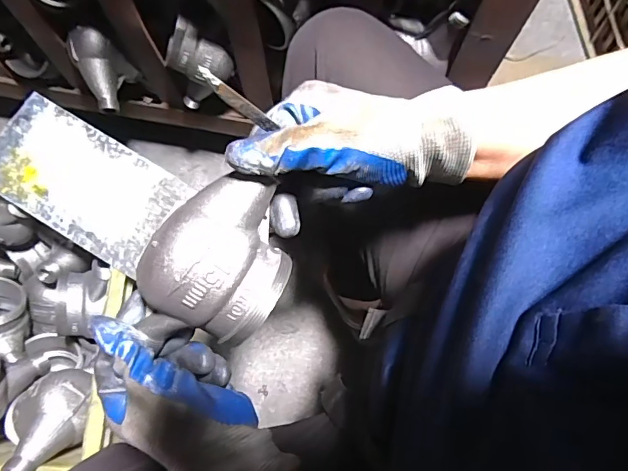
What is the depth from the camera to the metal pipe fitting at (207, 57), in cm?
59.6
